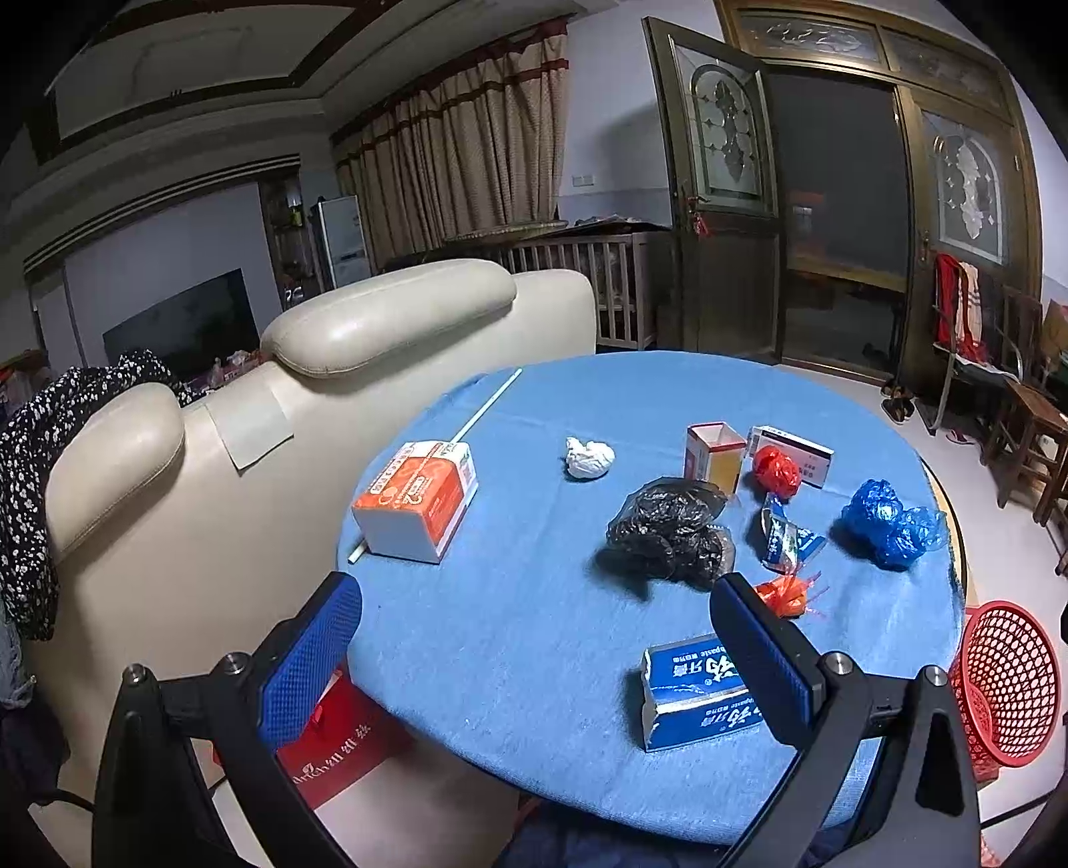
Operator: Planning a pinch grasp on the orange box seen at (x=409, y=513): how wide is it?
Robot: ~0.107m
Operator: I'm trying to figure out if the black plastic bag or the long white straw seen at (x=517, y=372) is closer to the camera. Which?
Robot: the black plastic bag
